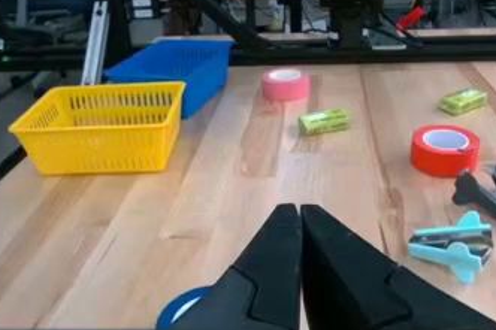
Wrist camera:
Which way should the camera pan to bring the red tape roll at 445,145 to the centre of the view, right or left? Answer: Right
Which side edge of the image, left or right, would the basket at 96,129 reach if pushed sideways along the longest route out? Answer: Right
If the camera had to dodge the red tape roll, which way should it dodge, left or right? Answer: Left
